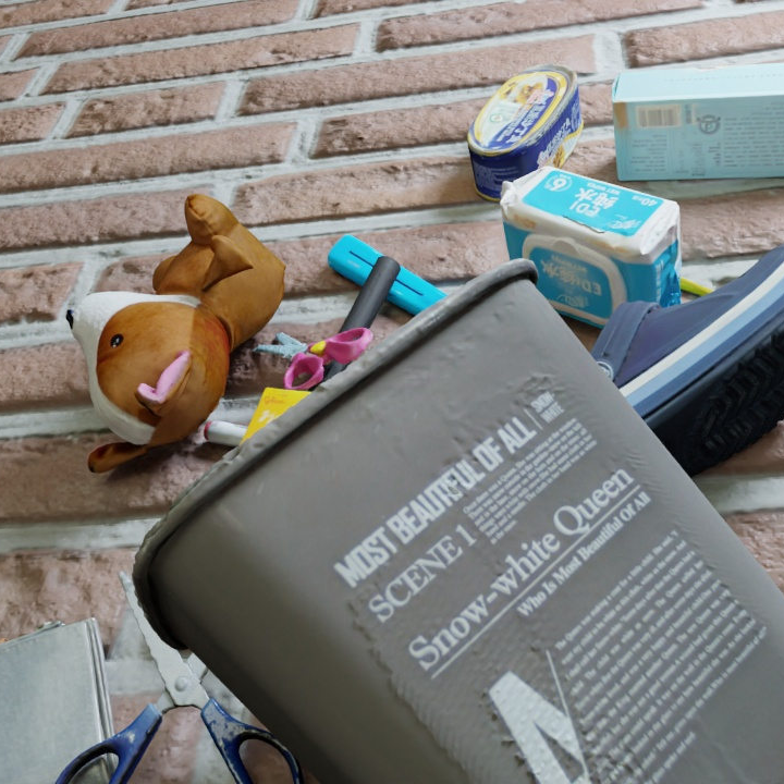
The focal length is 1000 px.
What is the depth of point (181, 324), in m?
0.63
